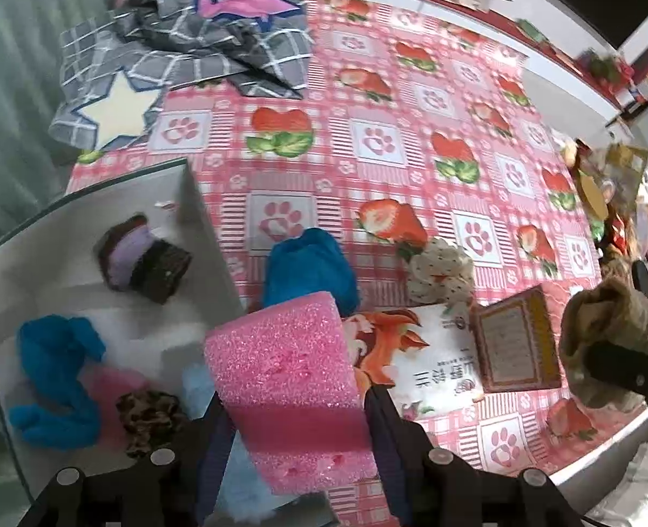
Which is farther from the spot the photo was taken from, pixel x=401, y=65 or pixel x=388, y=422?
pixel x=401, y=65

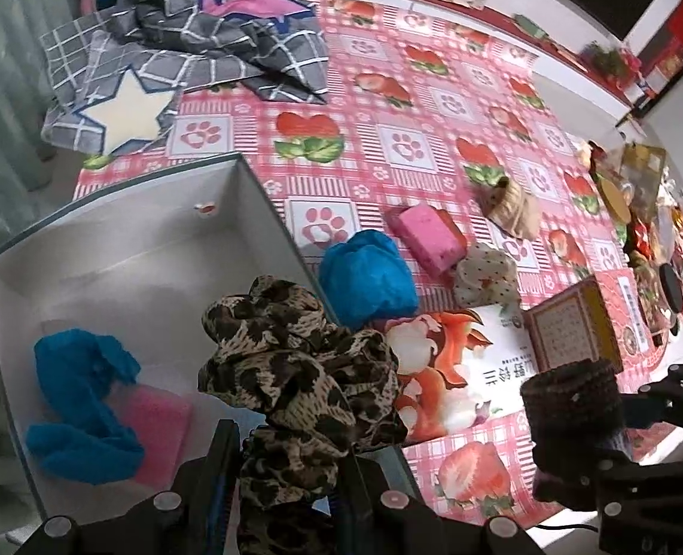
Which is farther from the spot the photo was taken from, pixel x=168, y=232 or pixel x=348, y=412?
pixel x=168, y=232

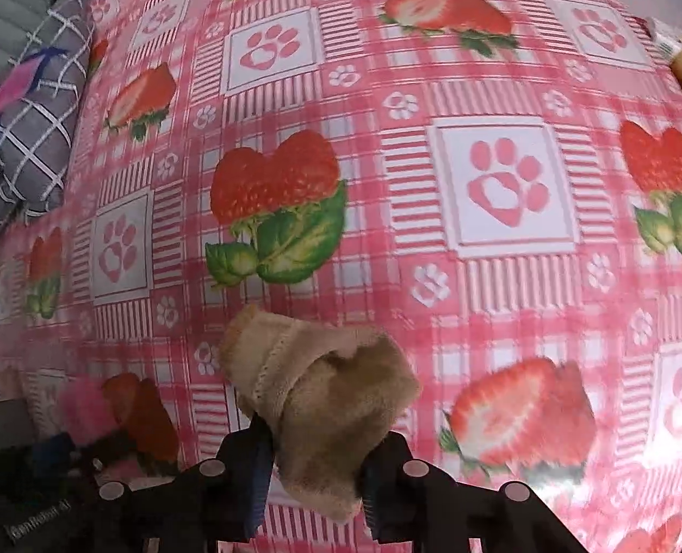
Which is farther from the spot the photo was taken from, pixel x=435, y=81 or pixel x=48, y=423?
pixel x=48, y=423

